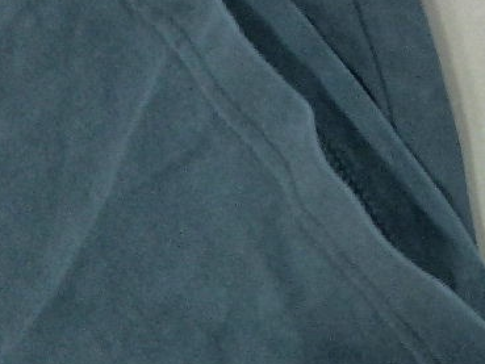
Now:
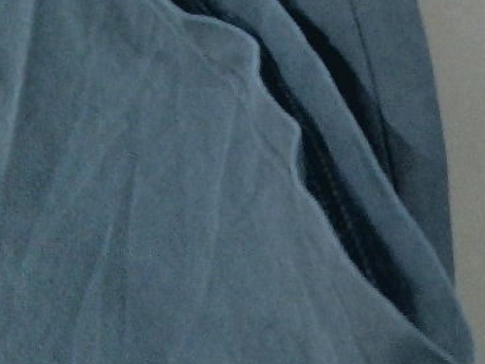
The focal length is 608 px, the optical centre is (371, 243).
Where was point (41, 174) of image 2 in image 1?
out of view
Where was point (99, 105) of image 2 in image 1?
out of view
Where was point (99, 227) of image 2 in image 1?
out of view
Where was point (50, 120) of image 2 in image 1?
out of view
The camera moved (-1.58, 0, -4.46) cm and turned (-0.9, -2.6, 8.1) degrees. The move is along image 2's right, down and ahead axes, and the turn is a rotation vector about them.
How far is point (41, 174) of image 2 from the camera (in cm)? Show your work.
Match in image 1: out of view, so can't triangulate
Depth ≈ 21.8 cm
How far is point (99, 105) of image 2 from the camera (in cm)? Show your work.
Match in image 1: out of view, so can't triangulate
Depth ≈ 21.4 cm
